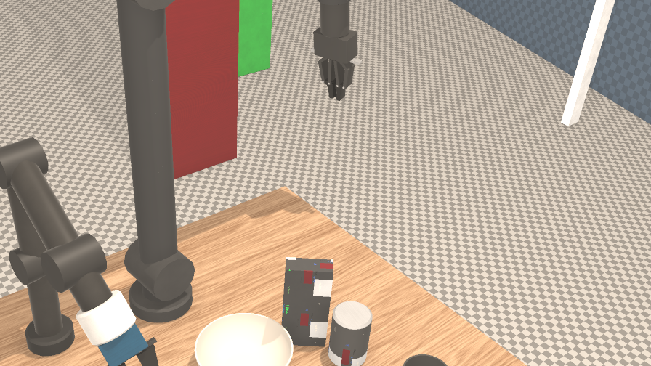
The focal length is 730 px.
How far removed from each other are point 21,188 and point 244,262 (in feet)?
1.953

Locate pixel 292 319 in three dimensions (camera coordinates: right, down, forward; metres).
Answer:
(-0.062, 0.257, 1.384)

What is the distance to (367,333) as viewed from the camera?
4.421 ft

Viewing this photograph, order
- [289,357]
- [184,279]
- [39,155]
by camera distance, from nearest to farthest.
[39,155]
[289,357]
[184,279]

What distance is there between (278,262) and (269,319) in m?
0.244

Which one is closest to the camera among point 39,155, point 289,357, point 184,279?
point 39,155

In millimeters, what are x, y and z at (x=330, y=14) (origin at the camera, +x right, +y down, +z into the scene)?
(11, -332, 1448)

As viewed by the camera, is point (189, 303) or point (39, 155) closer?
point (39, 155)

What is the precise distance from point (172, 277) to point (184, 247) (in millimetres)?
244

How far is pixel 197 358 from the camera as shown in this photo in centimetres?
131.7

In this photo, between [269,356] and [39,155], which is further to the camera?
[269,356]

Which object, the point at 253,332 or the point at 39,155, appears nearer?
the point at 39,155

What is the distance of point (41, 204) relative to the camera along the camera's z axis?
1106 mm

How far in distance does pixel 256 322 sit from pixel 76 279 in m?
0.440

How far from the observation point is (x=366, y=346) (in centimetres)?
137.2

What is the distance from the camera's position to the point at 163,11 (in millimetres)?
1149

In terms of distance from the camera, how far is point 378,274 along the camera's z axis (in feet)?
5.317

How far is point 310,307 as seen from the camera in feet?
4.488

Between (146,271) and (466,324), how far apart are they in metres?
0.653

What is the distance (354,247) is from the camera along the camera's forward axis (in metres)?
1.694

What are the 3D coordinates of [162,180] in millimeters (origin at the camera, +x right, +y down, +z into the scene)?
(-288, -4, 1294)

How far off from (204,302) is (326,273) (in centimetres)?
31.8

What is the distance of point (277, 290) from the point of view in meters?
1.550
